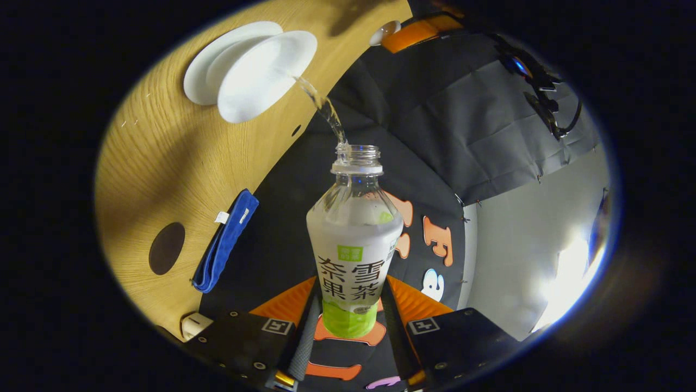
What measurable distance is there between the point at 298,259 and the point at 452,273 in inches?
37.93

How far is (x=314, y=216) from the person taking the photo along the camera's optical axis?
0.090 meters

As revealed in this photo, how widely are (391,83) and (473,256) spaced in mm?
1683

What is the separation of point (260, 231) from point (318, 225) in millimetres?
476

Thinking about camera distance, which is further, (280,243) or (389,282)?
(280,243)

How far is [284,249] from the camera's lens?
1.593 feet

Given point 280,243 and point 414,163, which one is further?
point 414,163

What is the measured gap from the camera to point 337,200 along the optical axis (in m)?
0.090

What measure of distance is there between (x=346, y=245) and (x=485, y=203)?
194.2 centimetres

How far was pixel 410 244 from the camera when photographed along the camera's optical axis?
0.746 m

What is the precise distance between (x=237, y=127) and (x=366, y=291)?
256 mm

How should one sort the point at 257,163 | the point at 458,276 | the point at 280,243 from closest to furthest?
the point at 257,163 → the point at 280,243 → the point at 458,276

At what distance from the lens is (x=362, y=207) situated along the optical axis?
8.6 centimetres

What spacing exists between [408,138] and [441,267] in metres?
0.856

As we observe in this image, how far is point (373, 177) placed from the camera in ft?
0.299

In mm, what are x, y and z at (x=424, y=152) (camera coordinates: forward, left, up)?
(967, -467, 336)

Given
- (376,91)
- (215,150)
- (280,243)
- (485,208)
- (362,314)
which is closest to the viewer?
(362,314)

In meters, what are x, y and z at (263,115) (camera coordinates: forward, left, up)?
(0.235, 0.143, 0.164)

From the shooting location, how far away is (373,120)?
780 millimetres

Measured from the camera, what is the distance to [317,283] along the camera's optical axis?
0.126 m

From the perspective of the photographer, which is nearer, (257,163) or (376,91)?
(257,163)

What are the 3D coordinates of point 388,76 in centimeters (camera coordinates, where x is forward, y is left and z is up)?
(68.4, -20.9, 75.0)

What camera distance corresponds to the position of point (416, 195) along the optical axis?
0.898 m
